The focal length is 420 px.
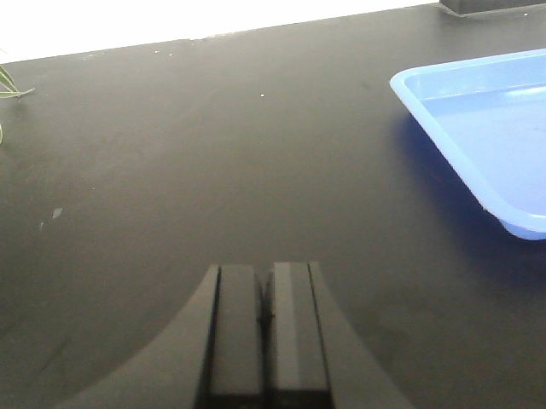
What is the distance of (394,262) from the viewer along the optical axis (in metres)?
0.280

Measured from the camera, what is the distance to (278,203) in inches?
13.67

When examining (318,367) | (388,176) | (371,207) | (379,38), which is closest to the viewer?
(318,367)

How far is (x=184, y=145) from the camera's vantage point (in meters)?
0.449

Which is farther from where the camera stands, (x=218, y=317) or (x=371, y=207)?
(x=371, y=207)

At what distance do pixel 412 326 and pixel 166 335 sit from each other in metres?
0.195

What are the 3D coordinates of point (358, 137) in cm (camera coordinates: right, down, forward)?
(9.3, -4.8, 41.4)

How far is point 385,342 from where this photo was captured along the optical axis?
0.235 metres

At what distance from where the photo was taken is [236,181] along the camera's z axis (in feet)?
1.252

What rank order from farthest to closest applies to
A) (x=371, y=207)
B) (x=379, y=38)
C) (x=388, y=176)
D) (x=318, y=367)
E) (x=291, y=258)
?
(x=379, y=38)
(x=388, y=176)
(x=371, y=207)
(x=291, y=258)
(x=318, y=367)

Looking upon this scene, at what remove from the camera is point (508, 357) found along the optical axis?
0.218 metres

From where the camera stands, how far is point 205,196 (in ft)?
1.211

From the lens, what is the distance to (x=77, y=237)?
347 millimetres

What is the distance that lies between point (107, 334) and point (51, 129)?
1.153 feet

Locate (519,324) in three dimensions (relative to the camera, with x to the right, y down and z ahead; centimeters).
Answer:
(14.0, 7.6, 23.3)

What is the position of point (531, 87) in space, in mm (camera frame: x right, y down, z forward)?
(278, -103, 441)

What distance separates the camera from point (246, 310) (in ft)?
0.303

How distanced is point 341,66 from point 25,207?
41.2 cm

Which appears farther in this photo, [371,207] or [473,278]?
[371,207]

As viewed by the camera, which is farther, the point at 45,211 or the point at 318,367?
the point at 45,211

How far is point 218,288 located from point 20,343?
231 millimetres

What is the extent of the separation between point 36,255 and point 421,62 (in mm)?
483

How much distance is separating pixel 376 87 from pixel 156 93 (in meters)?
0.291
